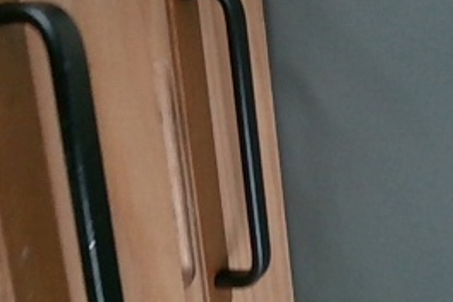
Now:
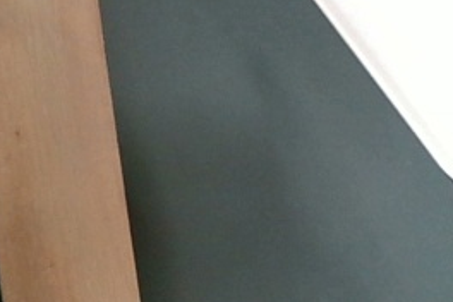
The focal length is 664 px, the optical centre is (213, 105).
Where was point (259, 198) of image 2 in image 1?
out of view
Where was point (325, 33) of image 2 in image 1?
out of view
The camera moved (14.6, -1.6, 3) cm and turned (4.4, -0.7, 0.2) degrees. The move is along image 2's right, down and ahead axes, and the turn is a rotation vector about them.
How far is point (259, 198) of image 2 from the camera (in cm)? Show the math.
In image 1: out of view, so can't triangulate
Depth by eye ≈ 39.4 cm
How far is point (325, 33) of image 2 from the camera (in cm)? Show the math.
In image 1: out of view, so can't triangulate
Depth by eye ≈ 36.5 cm
